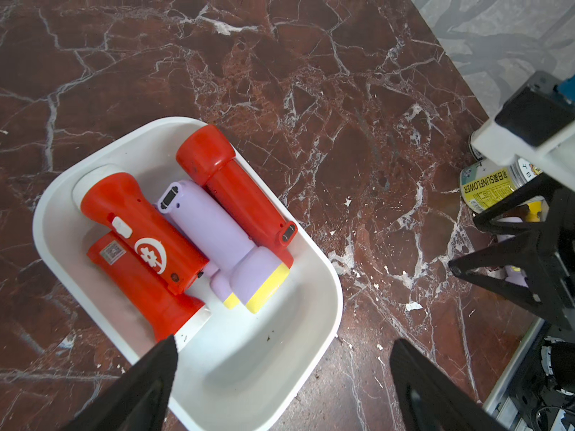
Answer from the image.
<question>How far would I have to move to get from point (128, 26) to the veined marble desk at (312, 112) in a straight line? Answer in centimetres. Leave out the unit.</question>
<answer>25.7</answer>
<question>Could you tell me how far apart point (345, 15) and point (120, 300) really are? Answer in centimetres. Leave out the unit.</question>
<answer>52.9</answer>
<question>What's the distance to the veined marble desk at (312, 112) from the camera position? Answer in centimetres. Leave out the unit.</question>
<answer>35.9</answer>
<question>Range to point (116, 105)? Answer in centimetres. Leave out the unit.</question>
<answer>27.1</answer>
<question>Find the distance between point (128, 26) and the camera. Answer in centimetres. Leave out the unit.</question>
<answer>29.8</answer>
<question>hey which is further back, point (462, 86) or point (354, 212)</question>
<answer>point (462, 86)</answer>
